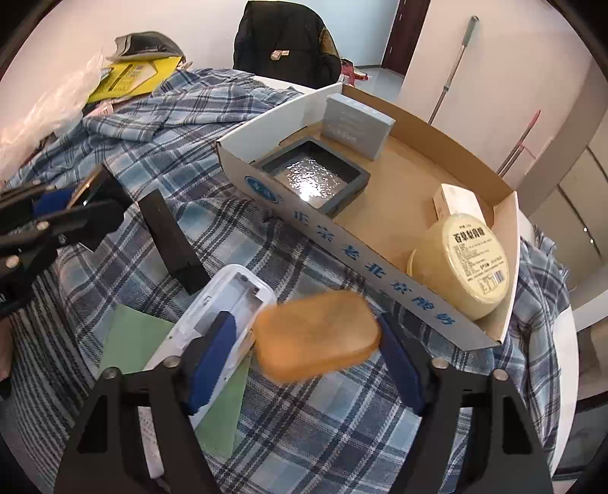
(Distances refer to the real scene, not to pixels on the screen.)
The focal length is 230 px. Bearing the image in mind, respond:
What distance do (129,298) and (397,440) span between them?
7.85 inches

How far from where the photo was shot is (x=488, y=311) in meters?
0.109

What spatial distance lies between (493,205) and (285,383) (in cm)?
27.7

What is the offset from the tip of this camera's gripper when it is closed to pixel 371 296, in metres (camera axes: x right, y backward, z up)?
(0.042, -0.011, 0.010)

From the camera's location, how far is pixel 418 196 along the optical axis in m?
0.196

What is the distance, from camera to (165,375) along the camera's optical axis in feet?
0.204

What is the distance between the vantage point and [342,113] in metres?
0.189

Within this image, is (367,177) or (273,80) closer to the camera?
(367,177)

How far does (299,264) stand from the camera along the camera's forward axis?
5.61 inches

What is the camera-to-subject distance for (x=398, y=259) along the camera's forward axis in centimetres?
16.3

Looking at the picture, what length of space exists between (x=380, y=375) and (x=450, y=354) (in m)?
0.060

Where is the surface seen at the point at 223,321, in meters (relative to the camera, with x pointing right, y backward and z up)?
(-0.034, -0.094, -0.029)

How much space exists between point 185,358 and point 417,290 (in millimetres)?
120

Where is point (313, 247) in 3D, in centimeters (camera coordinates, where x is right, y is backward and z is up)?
(0.7, -14.9, 0.4)

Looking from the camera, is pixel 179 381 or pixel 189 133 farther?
pixel 189 133

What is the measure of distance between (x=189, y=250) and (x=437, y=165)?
10.17 inches

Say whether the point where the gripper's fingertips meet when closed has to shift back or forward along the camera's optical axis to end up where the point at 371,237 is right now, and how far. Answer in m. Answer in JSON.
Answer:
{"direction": "forward", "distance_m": 0.041}

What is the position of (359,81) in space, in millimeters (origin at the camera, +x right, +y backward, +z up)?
(705, -2277, 2163)

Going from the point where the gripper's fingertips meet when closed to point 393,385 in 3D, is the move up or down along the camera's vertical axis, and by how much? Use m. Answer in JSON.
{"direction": "down", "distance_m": 0.045}

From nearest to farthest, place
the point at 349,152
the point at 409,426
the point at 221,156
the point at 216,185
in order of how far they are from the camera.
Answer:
1. the point at 409,426
2. the point at 221,156
3. the point at 216,185
4. the point at 349,152

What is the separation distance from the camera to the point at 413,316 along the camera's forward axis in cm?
14.4

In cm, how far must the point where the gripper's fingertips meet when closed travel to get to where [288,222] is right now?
6.7

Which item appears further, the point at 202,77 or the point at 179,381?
the point at 202,77

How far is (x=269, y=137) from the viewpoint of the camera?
0.627 ft

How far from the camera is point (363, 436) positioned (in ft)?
0.341

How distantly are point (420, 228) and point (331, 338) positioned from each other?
13.2cm

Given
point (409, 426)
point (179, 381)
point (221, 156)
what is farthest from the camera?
point (221, 156)
